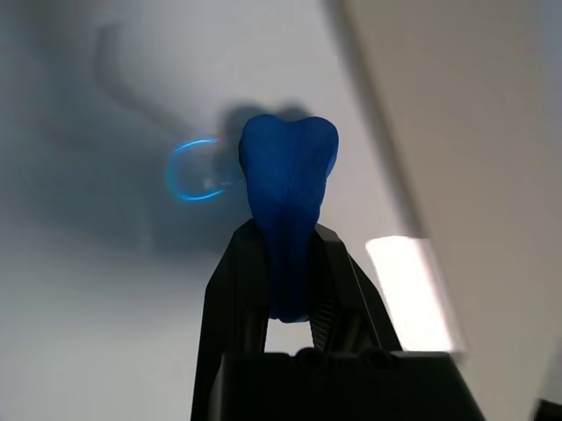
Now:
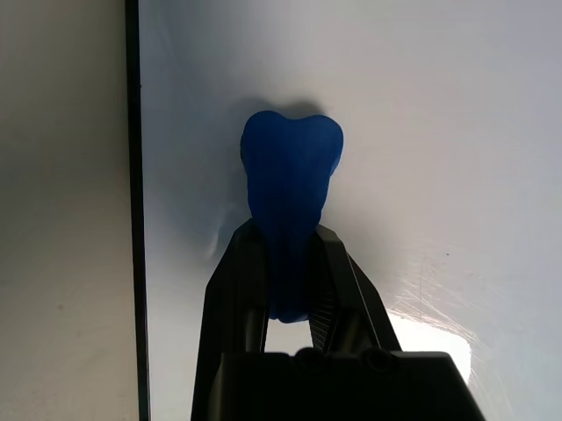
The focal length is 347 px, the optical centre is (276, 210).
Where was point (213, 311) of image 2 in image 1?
on the gripper
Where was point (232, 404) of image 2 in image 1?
on the gripper
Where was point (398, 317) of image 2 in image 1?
hidden
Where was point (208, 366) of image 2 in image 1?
on the gripper
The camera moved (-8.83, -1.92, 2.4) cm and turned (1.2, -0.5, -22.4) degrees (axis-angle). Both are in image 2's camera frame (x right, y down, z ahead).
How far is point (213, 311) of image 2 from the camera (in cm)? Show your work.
In image 1: it moves with the camera, so can't triangulate
Estimated depth ≈ 8.4 cm
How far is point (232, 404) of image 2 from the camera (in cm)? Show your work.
In image 1: it moves with the camera, so can't triangulate
Estimated depth ≈ 5.6 cm
